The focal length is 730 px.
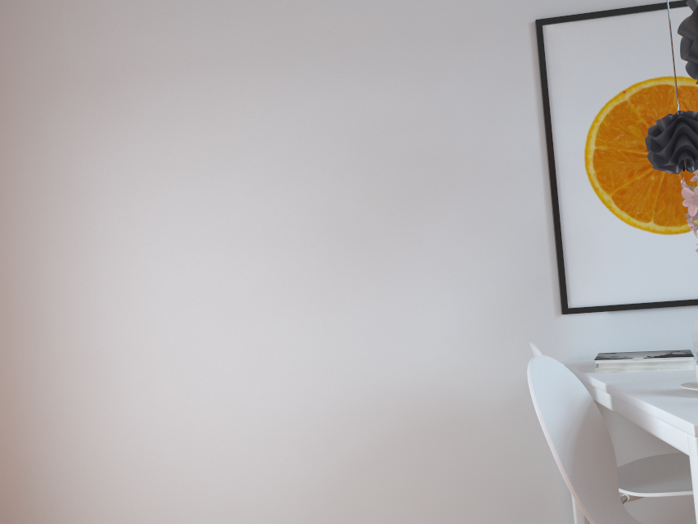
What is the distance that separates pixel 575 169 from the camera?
2.62 m

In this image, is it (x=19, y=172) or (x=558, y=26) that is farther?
(x=19, y=172)

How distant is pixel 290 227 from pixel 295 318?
344mm

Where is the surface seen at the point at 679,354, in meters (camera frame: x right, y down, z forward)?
(0.95, 0.27, 2.15)

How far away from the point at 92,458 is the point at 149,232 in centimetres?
91

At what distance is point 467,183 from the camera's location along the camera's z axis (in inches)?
105

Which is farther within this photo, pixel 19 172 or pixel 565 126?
pixel 19 172

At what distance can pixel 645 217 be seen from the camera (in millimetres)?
2587

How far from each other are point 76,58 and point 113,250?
0.78 metres

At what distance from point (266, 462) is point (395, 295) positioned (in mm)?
785

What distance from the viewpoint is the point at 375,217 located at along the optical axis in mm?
2686

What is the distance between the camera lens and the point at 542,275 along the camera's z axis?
2619 mm

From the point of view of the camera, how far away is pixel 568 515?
2571 millimetres

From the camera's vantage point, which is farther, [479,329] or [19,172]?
[19,172]

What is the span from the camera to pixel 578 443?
5.66ft

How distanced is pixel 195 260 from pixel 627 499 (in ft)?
5.44

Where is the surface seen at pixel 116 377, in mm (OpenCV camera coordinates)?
(-901, 449, 2754)

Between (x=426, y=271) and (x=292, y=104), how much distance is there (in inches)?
31.7

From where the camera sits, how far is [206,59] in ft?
9.12

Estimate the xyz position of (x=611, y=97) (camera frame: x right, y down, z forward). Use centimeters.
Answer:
(92, -58, 262)

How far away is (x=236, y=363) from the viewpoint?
2711 millimetres
